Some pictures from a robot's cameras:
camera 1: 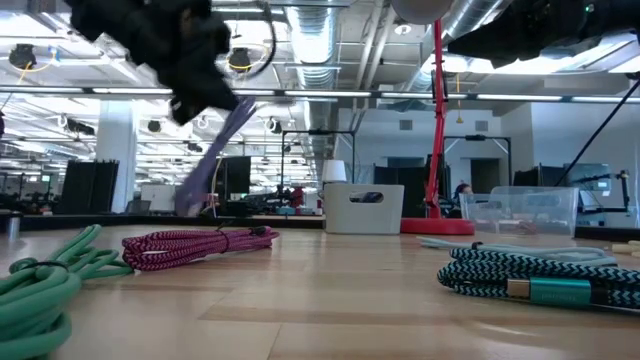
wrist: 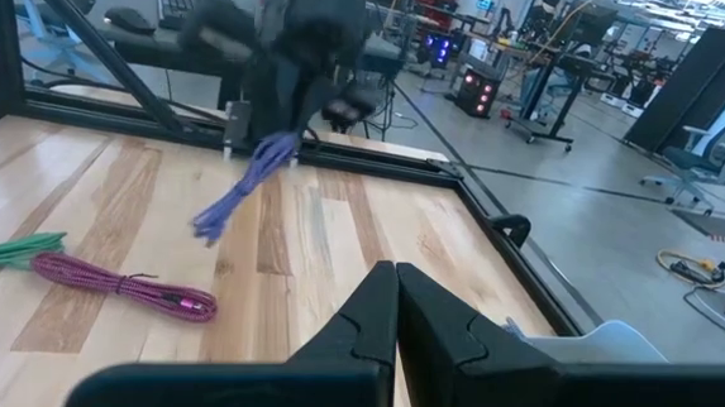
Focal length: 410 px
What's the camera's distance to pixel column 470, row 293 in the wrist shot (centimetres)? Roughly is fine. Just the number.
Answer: 50
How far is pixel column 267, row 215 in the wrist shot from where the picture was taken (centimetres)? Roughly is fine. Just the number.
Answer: 52
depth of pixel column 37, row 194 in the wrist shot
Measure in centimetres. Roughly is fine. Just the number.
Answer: 44
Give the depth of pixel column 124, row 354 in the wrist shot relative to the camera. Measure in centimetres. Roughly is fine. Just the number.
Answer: 31
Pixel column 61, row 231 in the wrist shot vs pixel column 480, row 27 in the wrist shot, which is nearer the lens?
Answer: pixel column 61, row 231 in the wrist shot
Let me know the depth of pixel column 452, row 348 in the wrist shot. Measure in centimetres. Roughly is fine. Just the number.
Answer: 6
